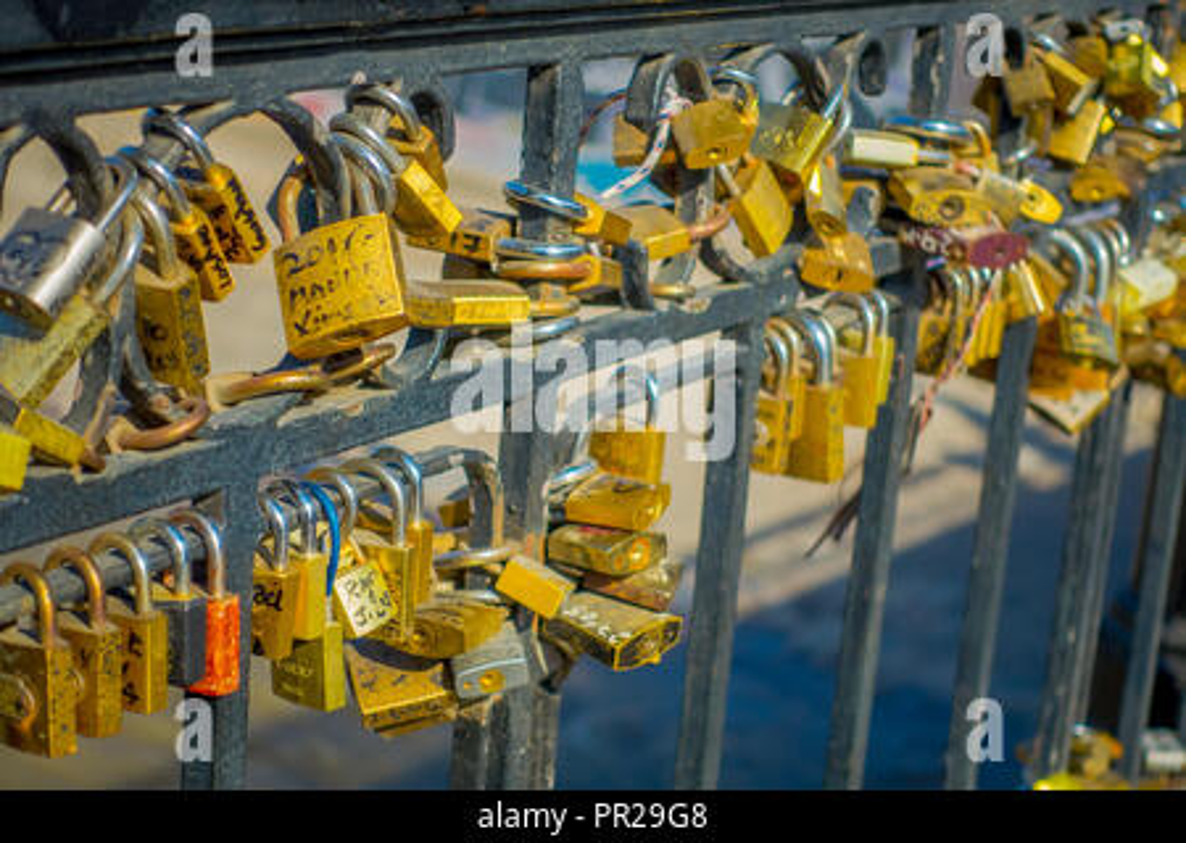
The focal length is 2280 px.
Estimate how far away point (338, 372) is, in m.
0.773
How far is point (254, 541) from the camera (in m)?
0.754
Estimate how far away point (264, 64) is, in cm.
71.1
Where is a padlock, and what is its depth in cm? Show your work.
Location: (169, 309)
Edge pixels: (143, 196), (188, 393)
Size in pixels = sqrt((188 - 143)^2 + (393 - 196)^2) = 202 px
True size: about 6.4 cm
Distance = focal length * true size / size in pixels = 2280 * 6.4 / 202 = 72.2 cm
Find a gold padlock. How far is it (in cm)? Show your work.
Location: (818, 407)
Edge pixels: (818, 317), (818, 480)
Size in pixels = 480 - 317 = 163 px
True size: about 7.2 cm
Distance = focal length * true size / size in pixels = 2280 * 7.2 / 163 = 100.7 cm
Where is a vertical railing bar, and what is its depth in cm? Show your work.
Location: (528, 451)
Edge pixels: (507, 783), (554, 67)
Size in pixels = sqrt((554 - 507)^2 + (783 - 67)^2) = 718 px
True size: about 27.5 cm
Distance = focal length * true size / size in pixels = 2280 * 27.5 / 718 = 87.3 cm
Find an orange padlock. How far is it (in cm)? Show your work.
Location: (214, 609)
Edge pixels: (204, 515), (225, 694)
Size in pixels = sqrt((225 - 204)^2 + (694 - 515)^2) = 180 px
True size: about 5.9 cm
Distance = focal length * true size / size in pixels = 2280 * 5.9 / 180 = 74.7 cm
